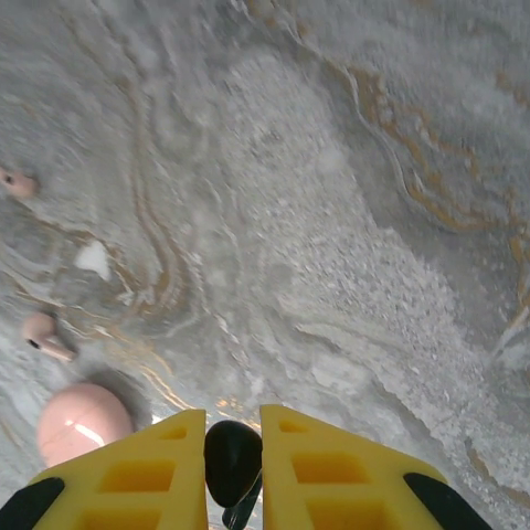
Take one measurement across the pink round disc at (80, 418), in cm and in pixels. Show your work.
Actual size ≈ 4.5 cm
Opposite edges: (37, 436), (120, 402)
Size in pixels = √((120 - 37)² + (436 - 402)²) = 90 px
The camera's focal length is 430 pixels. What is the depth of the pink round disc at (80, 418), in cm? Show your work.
Depth = focal length × actual size / size in pixels = 430 × 4.5 / 90 = 21.5 cm
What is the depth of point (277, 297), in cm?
19.5
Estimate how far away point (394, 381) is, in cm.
17.9
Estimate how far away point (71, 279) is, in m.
0.228
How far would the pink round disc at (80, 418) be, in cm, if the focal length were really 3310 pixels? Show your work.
Depth = focal length × actual size / size in pixels = 3310 × 4.5 / 90 = 165.5 cm
